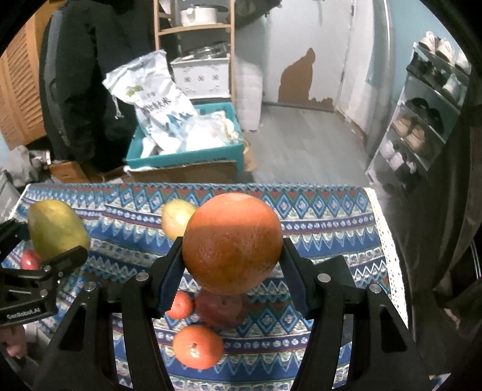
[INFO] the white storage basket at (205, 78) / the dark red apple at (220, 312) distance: 0.71 m.
